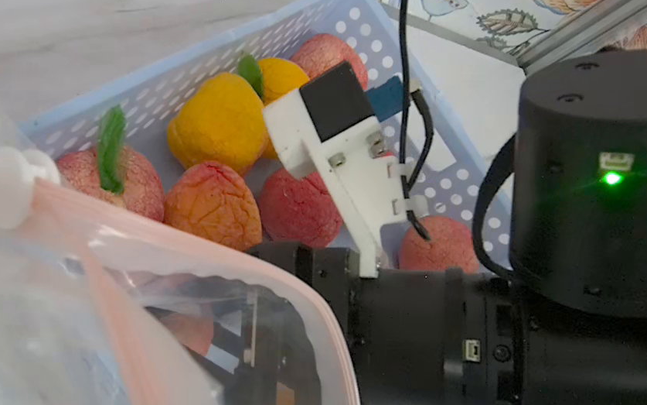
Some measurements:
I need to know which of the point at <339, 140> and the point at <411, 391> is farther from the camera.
Between the point at <411, 391> and the point at <339, 140>, the one that lies farther from the camera is the point at <339, 140>.
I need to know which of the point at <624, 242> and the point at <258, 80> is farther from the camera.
Between the point at <258, 80> and the point at <624, 242>, the one that lies farther from the camera is the point at <258, 80>.
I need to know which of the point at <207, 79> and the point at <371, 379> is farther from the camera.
Between the point at <371, 379> and the point at <207, 79>, the one that lies farther from the camera is the point at <207, 79>.
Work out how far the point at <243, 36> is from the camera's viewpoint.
In this image, the depth of the point at <243, 36> is roughly 31.6 cm.
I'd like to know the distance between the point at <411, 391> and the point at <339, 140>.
As the crow flies, the point at <411, 391> to the point at <339, 140> is 10.1 cm.
